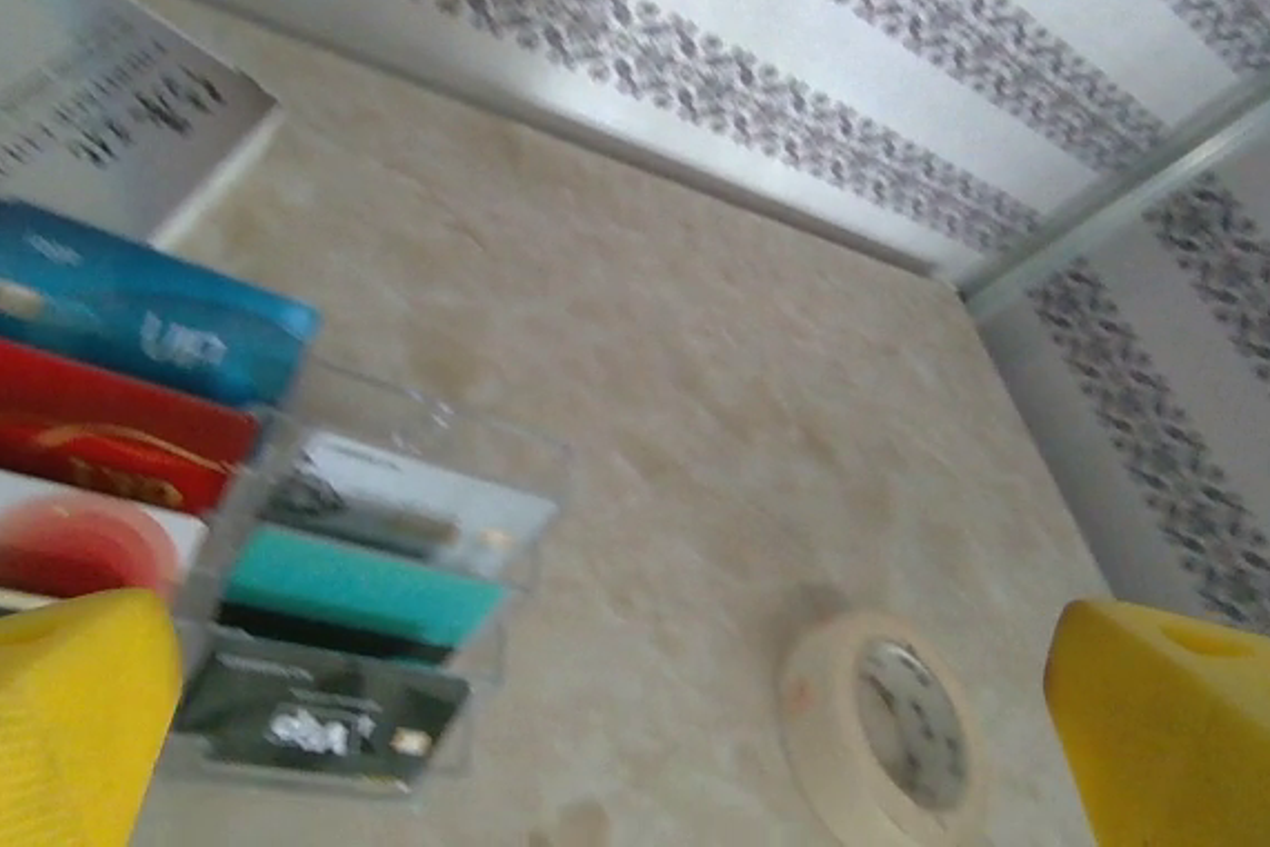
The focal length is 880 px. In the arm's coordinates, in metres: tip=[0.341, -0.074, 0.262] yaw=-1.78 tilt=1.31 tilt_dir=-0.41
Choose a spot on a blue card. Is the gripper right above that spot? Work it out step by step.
Blue card: pixel (130, 303)
Spot straight below the gripper: below the picture
Offset right in the picture ~ -0.062 m
Offset up in the picture ~ 0.133 m
Picture right, in the arm's axes = (cos(yaw), sin(yaw)) = (cos(-1.78), sin(-1.78)) = (-0.208, -0.978)
Picture up, in the arm's axes = (-sin(yaw), cos(yaw)) = (0.978, -0.208)
Move = offset right * picture right + offset up * picture up = -0.062 * (-0.208, -0.978) + 0.133 * (0.978, -0.208) = (0.143, 0.033) m
Goal = tip + move = (0.341, -0.074) + (0.143, 0.033) = (0.484, -0.041) m
Length of the move = sqrt(0.143**2 + 0.033**2) = 0.147 m
Lined up (within 0.02 m)? 0.147 >= 0.02, so no
